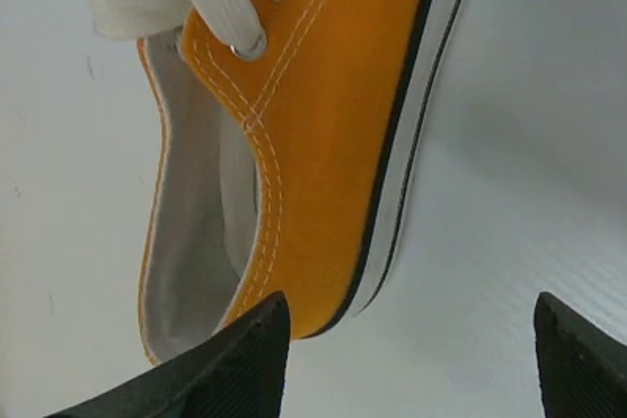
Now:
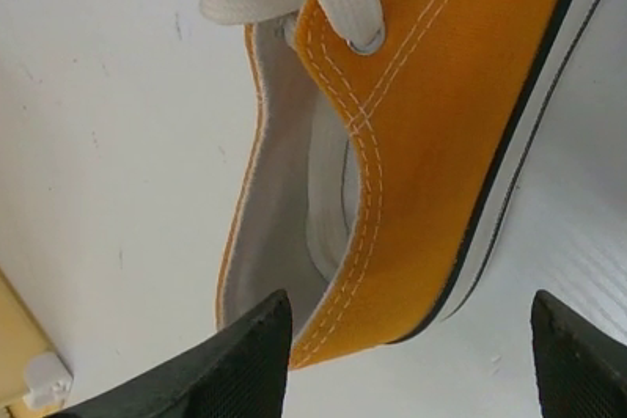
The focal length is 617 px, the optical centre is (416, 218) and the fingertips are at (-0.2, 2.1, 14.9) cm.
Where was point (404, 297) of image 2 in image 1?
[316, 287]
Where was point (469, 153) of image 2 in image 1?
[358, 145]
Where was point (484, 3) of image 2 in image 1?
[353, 10]
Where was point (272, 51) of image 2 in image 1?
[166, 64]
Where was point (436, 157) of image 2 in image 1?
[327, 151]
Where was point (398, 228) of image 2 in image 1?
[300, 220]
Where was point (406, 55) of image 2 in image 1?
[288, 59]
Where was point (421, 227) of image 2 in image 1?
[322, 217]
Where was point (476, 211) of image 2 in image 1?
[374, 201]
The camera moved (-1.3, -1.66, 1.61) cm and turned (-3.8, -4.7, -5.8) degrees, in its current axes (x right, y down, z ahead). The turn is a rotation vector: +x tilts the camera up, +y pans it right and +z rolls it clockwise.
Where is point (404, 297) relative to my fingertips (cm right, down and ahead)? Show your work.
In image 1: (316, 287)
Lens distortion: small
Without the rotation = (316, 287) rotated by (3.8, 4.7, 5.8) degrees = (363, 238)
Shift in y = 238 - 297 = -59 px
Pixels from centre = 238 - 218 = 20 px
Depth = (focal length · move down - pixels from centre · move ahead) / shift = (617 · (-1.66) - 20 · 1.61) / (-59) = (-1024.22 - 32.2) / (-59) = -1056.42 / (-59) = 17.9 cm
Right of the camera = (x - centre x) · depth / focal length = (404 - 416) · 17.9 / 617 = -0.3 cm
Down from the camera = (y - centre y) · depth / focal length = (297 - 218) · 17.9 / 617 = 2.3 cm
Offset = (right, down, depth) - fingertips = (-0.3, 2.3, 17.9) - (-0.2, 2.1, 14.9) = (-0.1, 0.2, 3.0) cm
If I closed now, would that point be between the fingertips? no
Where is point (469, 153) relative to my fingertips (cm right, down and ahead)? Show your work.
In image 1: (358, 145)
Lens distortion: small
Without the rotation = (358, 145) rotated by (3.8, 4.7, 5.8) degrees = (418, 101)
Shift in y = 101 - 153 = -52 px
Pixels from centre = 101 - 218 = -117 px
Depth = (focal length · move down - pixels from centre · move ahead) / shift = (617 · (-1.66) - (-117) · 1.61) / (-52) = (-1024.22 - (-188.37)) / (-52) = -835.85 / (-52) = 16.1 cm
Right of the camera = (x - centre x) · depth / focal length = (469 - 416) · 16.1 / 617 = 1.4 cm
Down from the camera = (y - centre y) · depth / focal length = (153 - 218) · 16.1 / 617 = -1.7 cm
Offset = (right, down, depth) - fingertips = (1.4, -1.7, 16.1) - (-0.2, 2.1, 14.9) = (1.6, -3.8, 1.2) cm
If I closed now, would that point be between the fingertips? no
